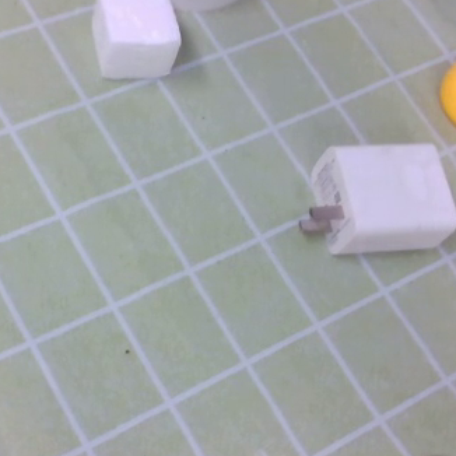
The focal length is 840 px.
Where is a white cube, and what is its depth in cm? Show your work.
Location: (137, 34)
Edge pixels: (93, 32), (179, 32)
Span in the image = 179 - 93 = 86 px
Actual span: about 4.0 cm
Depth = focal length * actual span / span in the image = 840 * 4.0 / 86 = 39.1 cm
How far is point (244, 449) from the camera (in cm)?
34.0
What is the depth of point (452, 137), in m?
0.427
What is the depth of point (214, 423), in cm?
34.2
